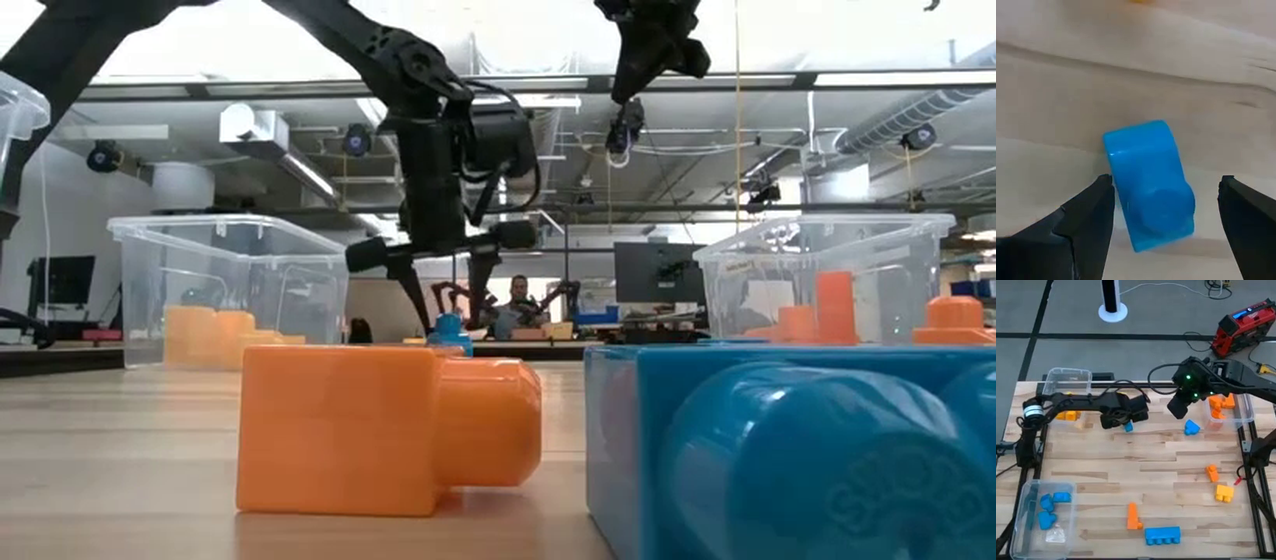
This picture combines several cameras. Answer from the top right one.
sideways move needed to align with the small blue block at (1150, 187)? I need it in cm. Answer in JSON. Positive means right.
Answer: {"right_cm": -0.8}
Depth to the small blue block at (1150, 187), please. I need it in cm. Answer in JSON.
Answer: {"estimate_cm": 11.0}
